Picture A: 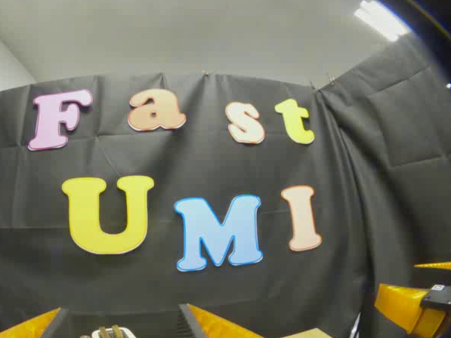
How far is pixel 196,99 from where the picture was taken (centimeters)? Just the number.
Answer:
113.9
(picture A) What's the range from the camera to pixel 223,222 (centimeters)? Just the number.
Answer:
95.3
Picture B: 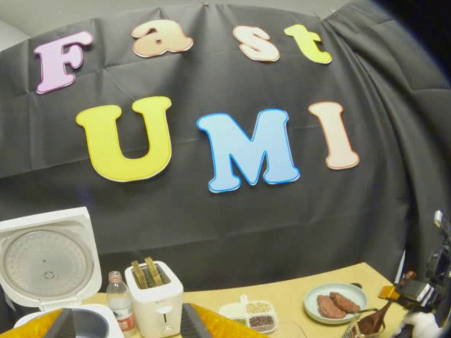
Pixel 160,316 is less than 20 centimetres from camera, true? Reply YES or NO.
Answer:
NO.
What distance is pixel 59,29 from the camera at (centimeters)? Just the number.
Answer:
86.8
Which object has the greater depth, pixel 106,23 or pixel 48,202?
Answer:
pixel 106,23
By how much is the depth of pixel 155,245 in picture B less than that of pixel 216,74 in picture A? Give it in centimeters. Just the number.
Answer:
41.7
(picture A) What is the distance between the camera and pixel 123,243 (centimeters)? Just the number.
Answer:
80.3
